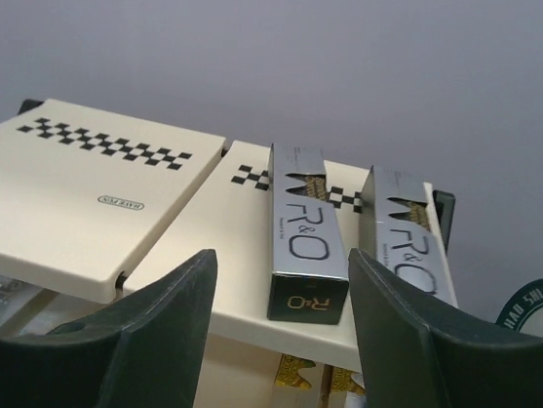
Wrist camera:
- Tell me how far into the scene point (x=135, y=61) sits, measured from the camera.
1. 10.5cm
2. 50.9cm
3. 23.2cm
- 2.
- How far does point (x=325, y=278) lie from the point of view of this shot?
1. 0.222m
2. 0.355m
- 1.
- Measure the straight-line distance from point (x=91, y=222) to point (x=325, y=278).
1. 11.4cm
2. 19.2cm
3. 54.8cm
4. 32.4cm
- 2.
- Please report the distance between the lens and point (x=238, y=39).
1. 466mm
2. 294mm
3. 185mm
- 1.
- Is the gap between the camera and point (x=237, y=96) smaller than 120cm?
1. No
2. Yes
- 2.
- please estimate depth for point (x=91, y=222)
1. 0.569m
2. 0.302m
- 2.
